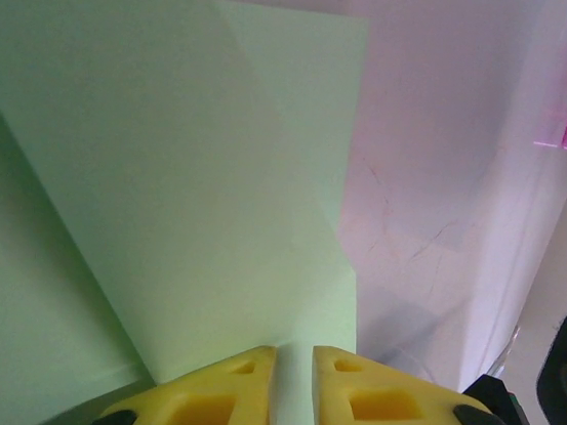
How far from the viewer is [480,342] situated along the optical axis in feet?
1.242

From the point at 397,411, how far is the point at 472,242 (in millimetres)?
182

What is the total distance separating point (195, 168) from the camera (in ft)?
0.223

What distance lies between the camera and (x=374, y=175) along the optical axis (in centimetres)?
11.9

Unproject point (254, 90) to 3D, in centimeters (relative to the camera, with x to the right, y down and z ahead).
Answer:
(-0.5, -2.2, 7.4)

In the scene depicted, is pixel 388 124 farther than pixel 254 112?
Yes

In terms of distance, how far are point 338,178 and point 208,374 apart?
5.7 centimetres

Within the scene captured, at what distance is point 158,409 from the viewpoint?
0.065 metres

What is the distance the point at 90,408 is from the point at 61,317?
2.0 cm

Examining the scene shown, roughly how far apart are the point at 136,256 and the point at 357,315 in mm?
97

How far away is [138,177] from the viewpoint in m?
0.061

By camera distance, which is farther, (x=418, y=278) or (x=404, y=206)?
(x=418, y=278)

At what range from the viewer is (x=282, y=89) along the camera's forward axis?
0.079m

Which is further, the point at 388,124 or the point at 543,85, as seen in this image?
the point at 543,85

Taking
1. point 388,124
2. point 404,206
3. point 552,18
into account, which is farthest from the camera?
point 552,18

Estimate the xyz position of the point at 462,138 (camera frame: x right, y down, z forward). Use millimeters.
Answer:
(73, -30, 163)

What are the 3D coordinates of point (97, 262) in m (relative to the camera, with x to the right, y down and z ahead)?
(-0.028, 0.007, 0.060)

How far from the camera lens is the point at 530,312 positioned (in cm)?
62.1

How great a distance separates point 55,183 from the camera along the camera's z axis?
0.053 meters

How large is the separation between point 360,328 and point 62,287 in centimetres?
11.2

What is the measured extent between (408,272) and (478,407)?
0.106 meters

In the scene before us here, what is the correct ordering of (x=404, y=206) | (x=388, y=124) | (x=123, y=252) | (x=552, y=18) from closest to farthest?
(x=123, y=252), (x=388, y=124), (x=404, y=206), (x=552, y=18)

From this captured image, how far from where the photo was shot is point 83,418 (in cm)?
6.9
